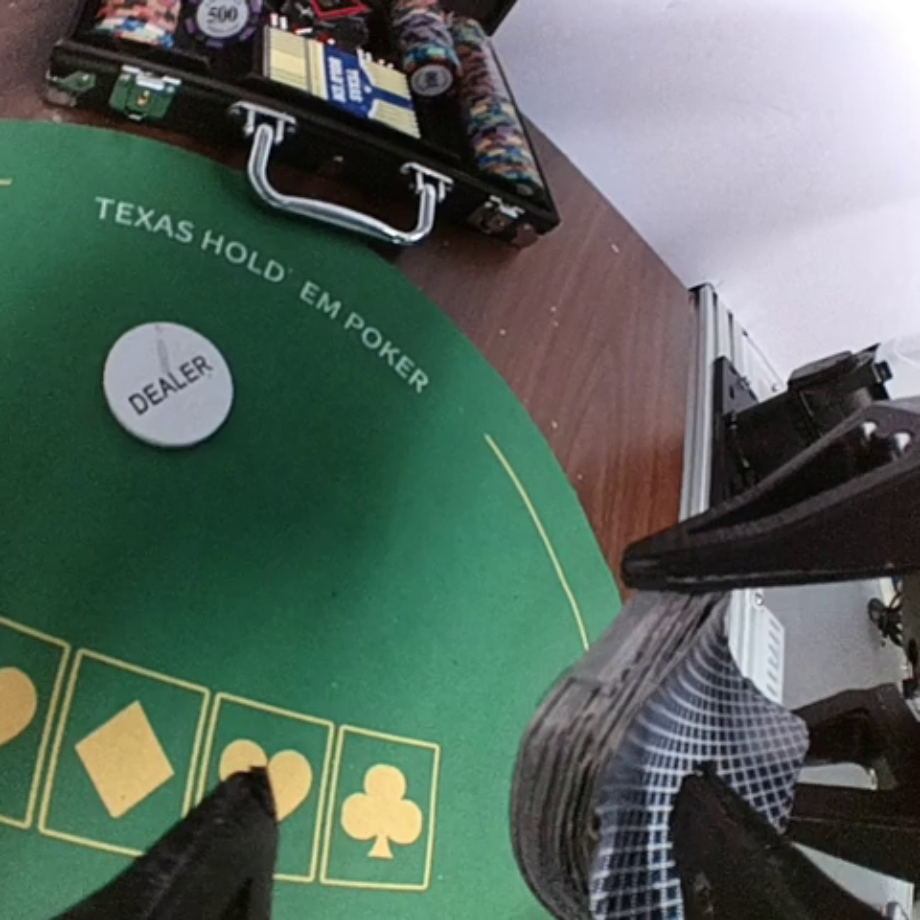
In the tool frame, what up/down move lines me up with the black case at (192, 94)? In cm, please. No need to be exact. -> up: 14 centimeters
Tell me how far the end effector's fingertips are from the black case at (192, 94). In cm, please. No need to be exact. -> 28 centimeters
